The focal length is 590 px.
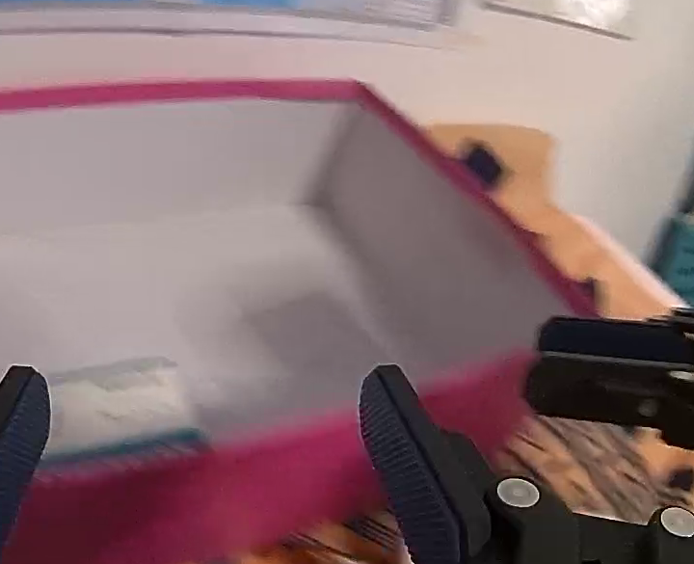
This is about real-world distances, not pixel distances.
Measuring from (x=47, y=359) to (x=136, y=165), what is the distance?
138 millimetres

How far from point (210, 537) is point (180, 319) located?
0.504 ft

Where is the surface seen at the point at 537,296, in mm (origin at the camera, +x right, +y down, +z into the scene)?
(101, 9, 302)

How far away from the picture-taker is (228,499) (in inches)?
7.40

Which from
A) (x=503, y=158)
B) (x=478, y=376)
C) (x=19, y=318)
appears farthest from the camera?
(x=503, y=158)

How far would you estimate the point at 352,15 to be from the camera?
41.0 centimetres

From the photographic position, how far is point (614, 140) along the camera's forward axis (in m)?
0.68

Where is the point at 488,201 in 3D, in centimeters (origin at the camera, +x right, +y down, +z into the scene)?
(8.0, -4.3, 32.4)

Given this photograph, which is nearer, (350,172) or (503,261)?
(503,261)

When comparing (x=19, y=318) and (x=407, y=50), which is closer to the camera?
(x=19, y=318)

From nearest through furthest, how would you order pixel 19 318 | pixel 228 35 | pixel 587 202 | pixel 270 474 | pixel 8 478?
pixel 8 478 → pixel 270 474 → pixel 19 318 → pixel 228 35 → pixel 587 202

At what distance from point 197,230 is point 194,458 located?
0.849ft

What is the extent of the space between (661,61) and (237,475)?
71.8 centimetres

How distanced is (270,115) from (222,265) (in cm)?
10.4

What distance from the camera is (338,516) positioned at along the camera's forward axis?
26.0cm

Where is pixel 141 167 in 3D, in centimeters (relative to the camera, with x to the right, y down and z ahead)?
(-12.9, -7.2, 35.4)

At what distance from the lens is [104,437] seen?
24.1cm

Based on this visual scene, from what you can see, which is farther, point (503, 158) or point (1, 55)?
point (503, 158)

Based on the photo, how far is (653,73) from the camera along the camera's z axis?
0.65 metres

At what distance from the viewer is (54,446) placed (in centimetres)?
22.8

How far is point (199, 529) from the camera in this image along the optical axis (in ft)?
0.65

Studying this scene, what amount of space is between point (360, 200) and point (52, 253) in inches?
8.47

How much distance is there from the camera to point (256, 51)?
39.3 centimetres
